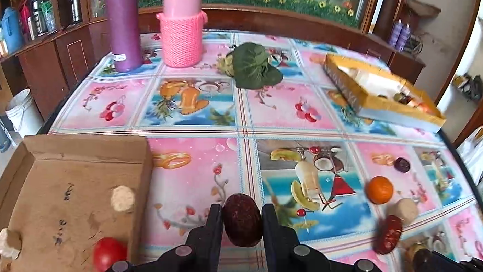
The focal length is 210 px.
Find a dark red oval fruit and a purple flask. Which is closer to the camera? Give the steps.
Dark red oval fruit: at (242, 220), depth ≈ 11.4 cm
Purple flask: at (126, 20), depth ≈ 27.6 cm
Comparison: 11.4 < 27.6
Closer to the camera: dark red oval fruit
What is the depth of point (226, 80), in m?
0.341
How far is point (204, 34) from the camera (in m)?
0.457
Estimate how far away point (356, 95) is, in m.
0.310
